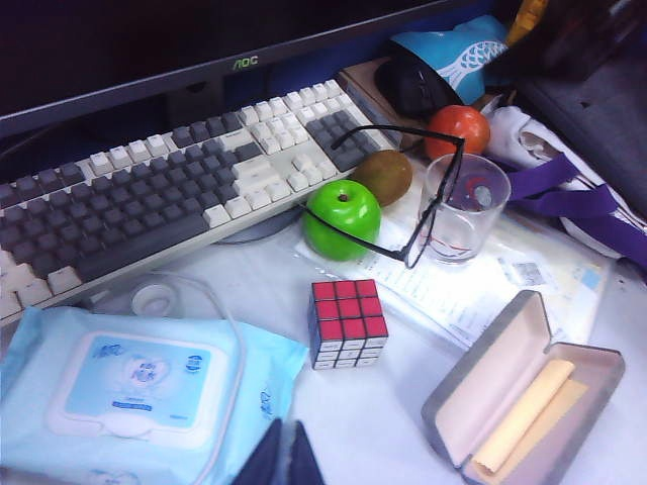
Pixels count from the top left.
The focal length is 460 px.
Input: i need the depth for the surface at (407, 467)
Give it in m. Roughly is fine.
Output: 0.37 metres.
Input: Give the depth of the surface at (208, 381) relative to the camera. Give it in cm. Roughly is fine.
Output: 35 centimetres.
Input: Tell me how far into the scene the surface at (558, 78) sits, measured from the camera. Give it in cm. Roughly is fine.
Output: 59 centimetres.
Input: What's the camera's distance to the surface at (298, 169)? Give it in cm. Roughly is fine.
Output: 51 centimetres.
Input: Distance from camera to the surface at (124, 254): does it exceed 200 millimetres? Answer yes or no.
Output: Yes.
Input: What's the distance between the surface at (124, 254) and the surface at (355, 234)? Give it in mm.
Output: 211 millimetres.
